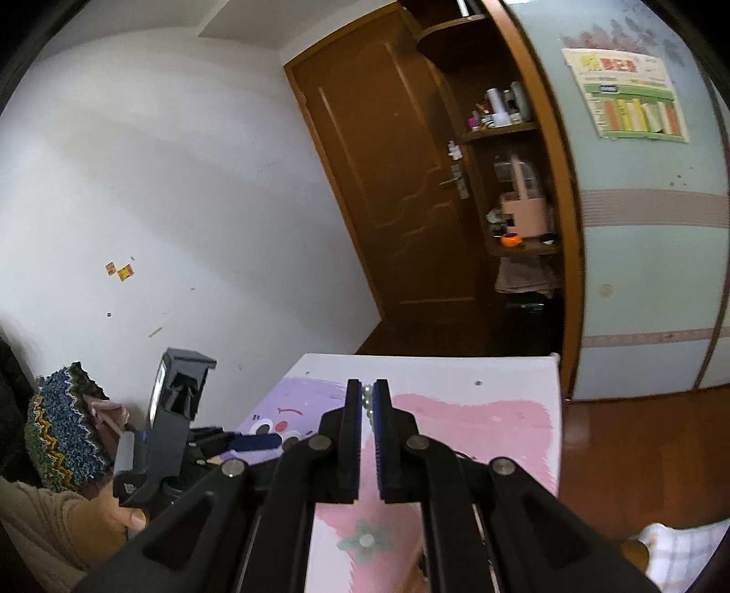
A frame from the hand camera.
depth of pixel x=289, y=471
0.065 metres

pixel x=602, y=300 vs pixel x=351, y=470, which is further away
pixel x=602, y=300

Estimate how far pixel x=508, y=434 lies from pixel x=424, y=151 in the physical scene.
1.446 metres

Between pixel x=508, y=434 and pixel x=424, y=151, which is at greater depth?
pixel x=424, y=151

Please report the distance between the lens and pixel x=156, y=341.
0.837 metres

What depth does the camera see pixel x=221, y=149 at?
1.029 metres

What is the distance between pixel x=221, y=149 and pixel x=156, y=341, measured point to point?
0.913 metres

